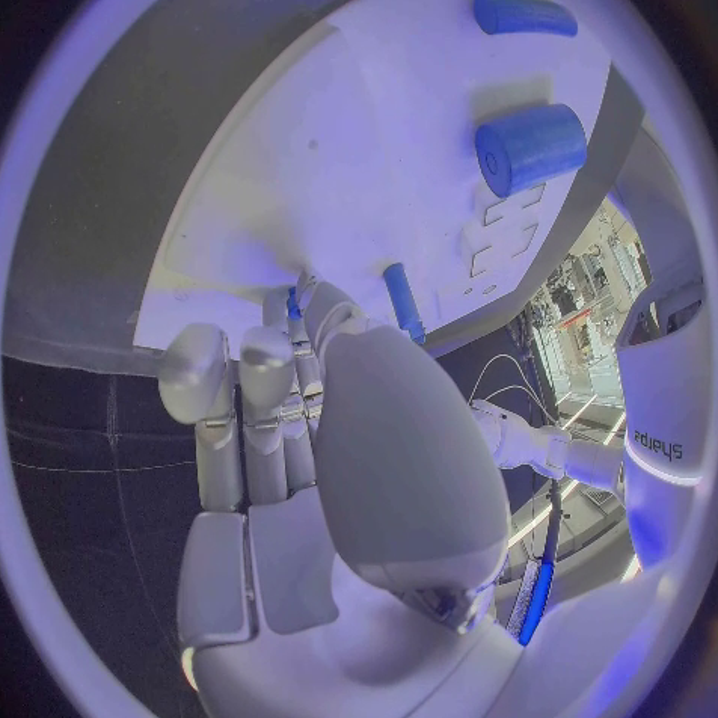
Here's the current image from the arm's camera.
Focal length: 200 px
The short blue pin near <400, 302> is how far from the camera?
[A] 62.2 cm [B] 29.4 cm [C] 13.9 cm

[C] 13.9 cm

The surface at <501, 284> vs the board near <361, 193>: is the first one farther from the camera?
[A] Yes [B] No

[A] Yes

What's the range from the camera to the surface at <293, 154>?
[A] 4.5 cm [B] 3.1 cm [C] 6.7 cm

[C] 6.7 cm

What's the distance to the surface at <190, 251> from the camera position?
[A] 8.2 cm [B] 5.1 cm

[A] 8.2 cm

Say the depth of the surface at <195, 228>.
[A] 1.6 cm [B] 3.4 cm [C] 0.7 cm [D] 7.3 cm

[D] 7.3 cm

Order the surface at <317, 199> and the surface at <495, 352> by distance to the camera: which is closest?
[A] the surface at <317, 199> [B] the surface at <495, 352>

[A] the surface at <317, 199>

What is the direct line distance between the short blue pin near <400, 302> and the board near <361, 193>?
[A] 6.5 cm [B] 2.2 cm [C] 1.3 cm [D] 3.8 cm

[A] 6.5 cm

